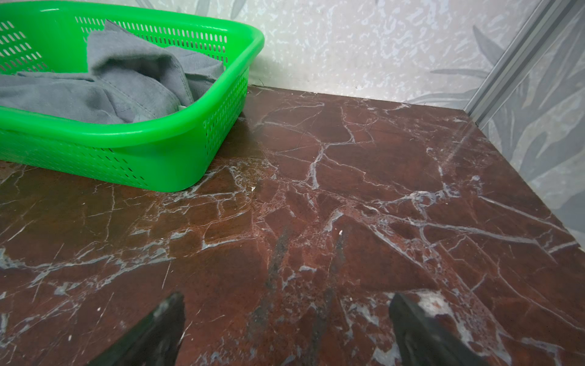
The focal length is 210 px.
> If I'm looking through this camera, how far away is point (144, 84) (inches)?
7.2 in
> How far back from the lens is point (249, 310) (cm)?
15.5 cm
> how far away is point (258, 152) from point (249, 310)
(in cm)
17.1 cm
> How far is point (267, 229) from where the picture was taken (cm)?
19.9 cm
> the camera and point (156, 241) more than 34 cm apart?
no
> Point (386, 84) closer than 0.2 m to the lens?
no
